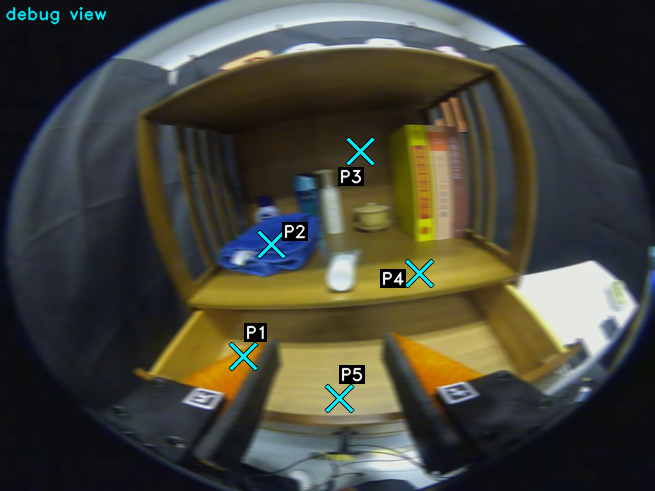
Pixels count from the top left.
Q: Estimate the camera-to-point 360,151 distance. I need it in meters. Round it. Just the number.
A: 0.57
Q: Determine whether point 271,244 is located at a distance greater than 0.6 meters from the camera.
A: no
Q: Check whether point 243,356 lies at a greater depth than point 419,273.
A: no
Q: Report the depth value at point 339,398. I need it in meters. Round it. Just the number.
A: 0.25
